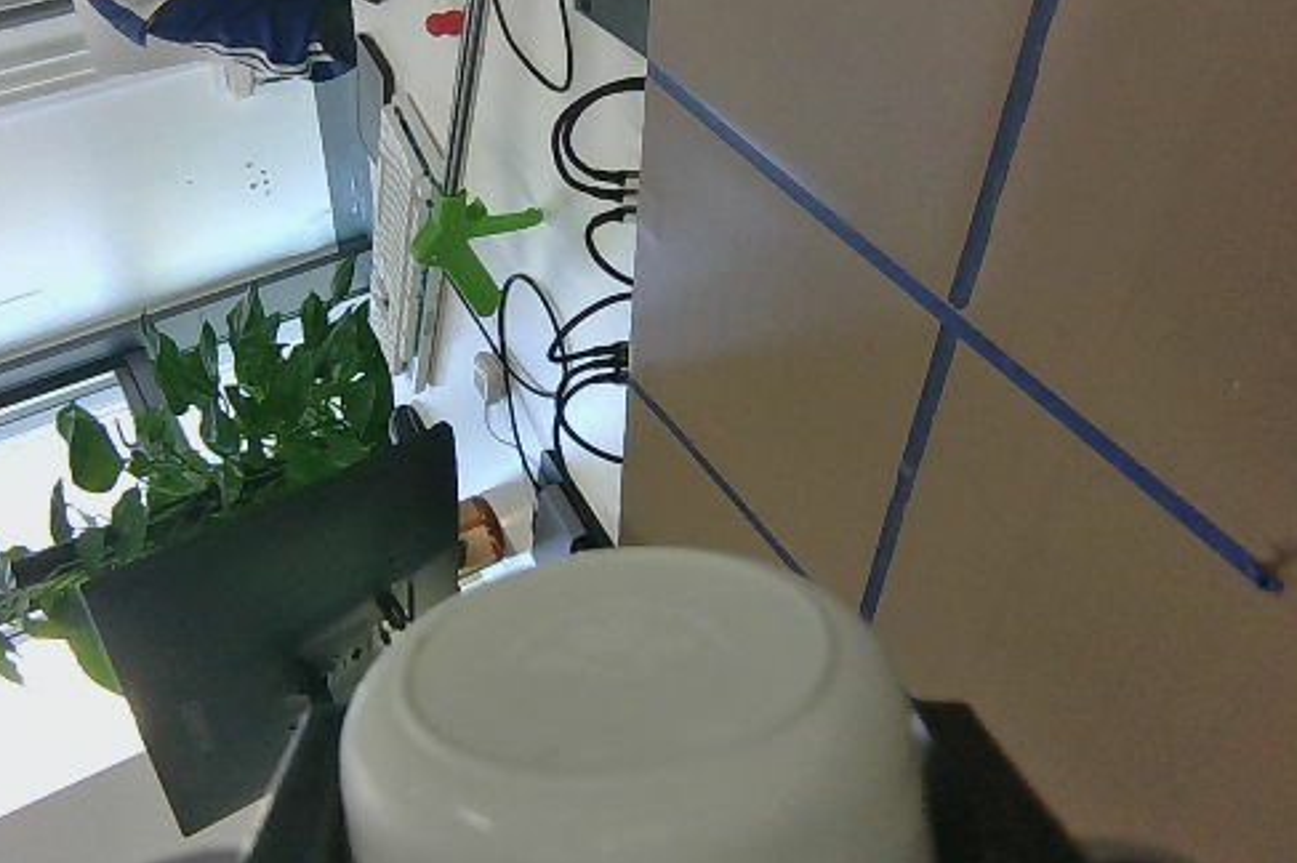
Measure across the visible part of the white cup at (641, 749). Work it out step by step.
Actual span ≈ 5.7 cm
Opposite edges: (342, 749), (920, 749)
Span in the image = 920 - 342 = 578 px
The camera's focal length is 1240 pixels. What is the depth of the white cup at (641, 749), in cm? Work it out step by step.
Depth = focal length × actual span / span in the image = 1240 × 5.7 / 578 = 12.2 cm
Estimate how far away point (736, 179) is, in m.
0.642
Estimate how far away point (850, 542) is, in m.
0.663
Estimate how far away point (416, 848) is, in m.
0.111
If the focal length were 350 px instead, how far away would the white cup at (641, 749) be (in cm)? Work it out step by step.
Depth = focal length × actual span / span in the image = 350 × 5.7 / 578 = 3.5 cm
